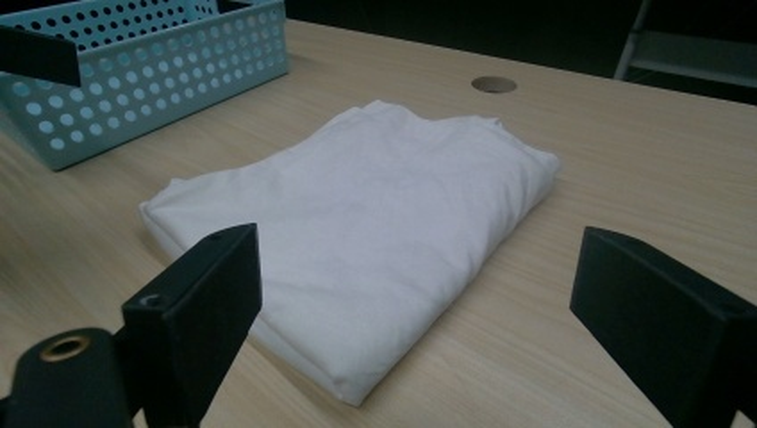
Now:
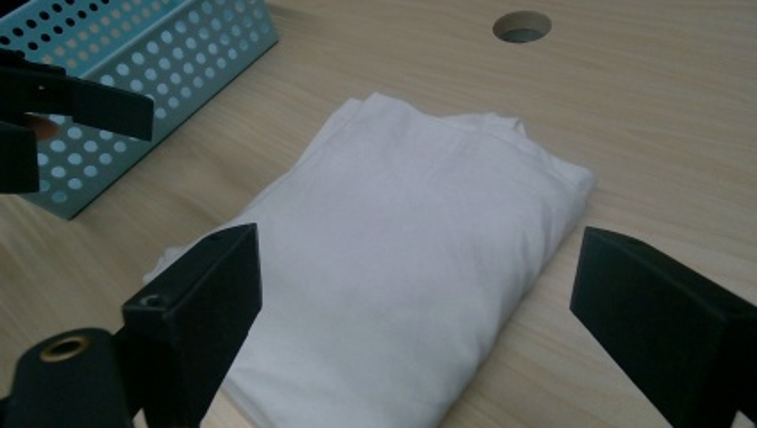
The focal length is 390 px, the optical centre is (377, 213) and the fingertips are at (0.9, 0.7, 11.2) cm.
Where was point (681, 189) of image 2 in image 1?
[625, 184]
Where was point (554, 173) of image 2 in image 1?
[528, 151]
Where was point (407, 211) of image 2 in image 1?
[405, 172]
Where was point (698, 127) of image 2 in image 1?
[634, 150]
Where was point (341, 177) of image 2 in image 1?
[345, 147]
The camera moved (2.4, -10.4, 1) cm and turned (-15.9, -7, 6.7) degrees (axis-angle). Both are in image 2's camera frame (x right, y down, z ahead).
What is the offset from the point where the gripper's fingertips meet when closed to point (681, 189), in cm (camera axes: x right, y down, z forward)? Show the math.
Same point in image 1: (625, 184)
Lens distortion: small
Corrected for the turn = (625, 184) rotated by (15.9, 7, -6.7) degrees = (709, 23)
Disparity in y = 23 - 189 = -166 px
Pixels from centre = 23 - 213 = -190 px
Depth = (focal length · move down - pixels from centre · move ahead) / disparity = (390 · (-10.4) - (-190) · 1) / (-166) = (-4056 - (-190)) / (-166) = -3866 / (-166) = 23.3 cm
Right of the camera = (x - centre x) · depth / focal length = (681 - 377) · 23.3 / 390 = 18.2 cm
Down from the camera = (y - centre y) · depth / focal length = (189 - 213) · 23.3 / 390 = -1.4 cm
Offset = (right, down, depth) - fingertips = (18.2, -1.4, 23.3) - (0.9, 0.7, 11.2) = (17.3, -2.1, 12.1) cm
Is that point where the fingertips would close? no
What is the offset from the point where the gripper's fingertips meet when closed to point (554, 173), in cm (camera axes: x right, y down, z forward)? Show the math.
Same point in image 1: (528, 151)
Lens distortion: small
Corrected for the turn = (528, 151) rotated by (15.9, 7, -6.7) degrees = (588, 0)
Disparity in y = 0 - 173 = -173 px
Pixels from centre = 0 - 213 = -213 px
Depth = (focal length · move down - pixels from centre · move ahead) / disparity = (390 · (-10.4) - (-213) · 1) / (-173) = (-4056 - (-213)) / (-173) = -3843 / (-173) = 22.2 cm
Right of the camera = (x - centre x) · depth / focal length = (554 - 377) · 22.2 / 390 = 10.1 cm
Down from the camera = (y - centre y) · depth / focal length = (173 - 213) · 22.2 / 390 = -2.3 cm
Offset = (right, down, depth) - fingertips = (10.1, -2.3, 22.2) - (0.9, 0.7, 11.2) = (9.2, -3.0, 11.0) cm
Is that point where the fingertips would close? no
